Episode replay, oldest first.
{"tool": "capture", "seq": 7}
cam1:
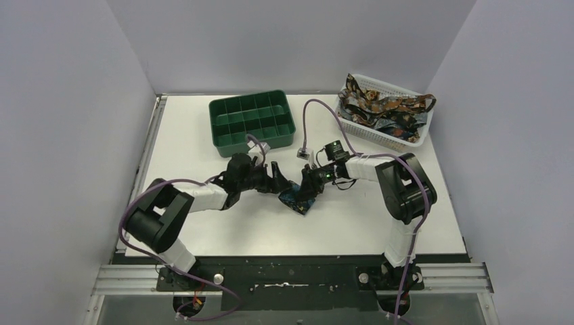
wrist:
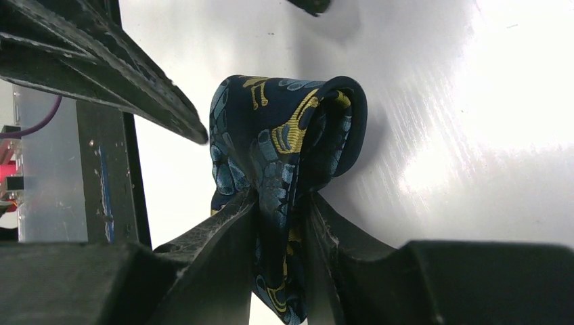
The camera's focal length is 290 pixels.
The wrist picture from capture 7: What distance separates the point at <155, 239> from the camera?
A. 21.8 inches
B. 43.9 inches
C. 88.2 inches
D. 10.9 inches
D.

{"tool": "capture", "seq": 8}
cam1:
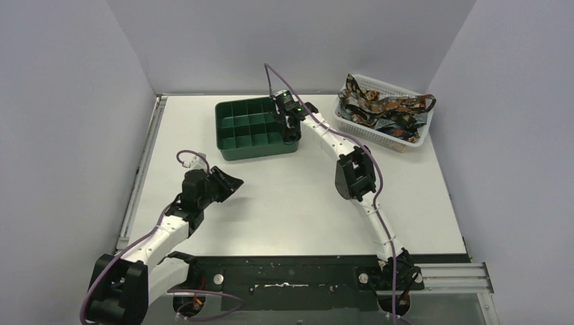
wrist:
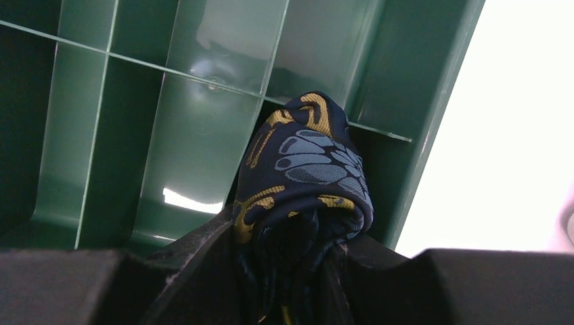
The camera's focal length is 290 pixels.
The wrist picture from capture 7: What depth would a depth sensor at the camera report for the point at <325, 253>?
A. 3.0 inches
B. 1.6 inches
A.

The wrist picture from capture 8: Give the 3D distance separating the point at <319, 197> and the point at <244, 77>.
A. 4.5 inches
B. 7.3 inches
A.

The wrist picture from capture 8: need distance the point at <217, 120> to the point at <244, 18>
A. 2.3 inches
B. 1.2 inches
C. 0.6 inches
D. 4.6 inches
A.

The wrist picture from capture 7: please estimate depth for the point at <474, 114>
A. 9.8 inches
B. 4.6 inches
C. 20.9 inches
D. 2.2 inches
B.

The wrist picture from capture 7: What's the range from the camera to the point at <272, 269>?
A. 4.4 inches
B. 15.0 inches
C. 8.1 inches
A.

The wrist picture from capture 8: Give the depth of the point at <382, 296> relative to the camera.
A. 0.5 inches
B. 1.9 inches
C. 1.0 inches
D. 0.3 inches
B.

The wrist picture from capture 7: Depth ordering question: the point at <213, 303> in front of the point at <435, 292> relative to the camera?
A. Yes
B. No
B.

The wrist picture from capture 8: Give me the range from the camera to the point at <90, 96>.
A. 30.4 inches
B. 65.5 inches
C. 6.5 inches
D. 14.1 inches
C.

